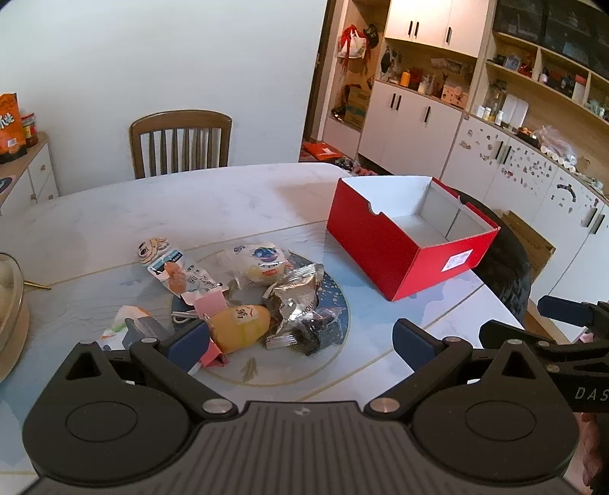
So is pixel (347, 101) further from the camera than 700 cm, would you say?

no

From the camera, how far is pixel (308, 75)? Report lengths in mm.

1253

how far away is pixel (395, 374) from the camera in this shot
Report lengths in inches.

12.8

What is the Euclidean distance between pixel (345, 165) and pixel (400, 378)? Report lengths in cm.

263.6

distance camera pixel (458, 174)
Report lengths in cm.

186.9

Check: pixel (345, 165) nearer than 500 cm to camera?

yes

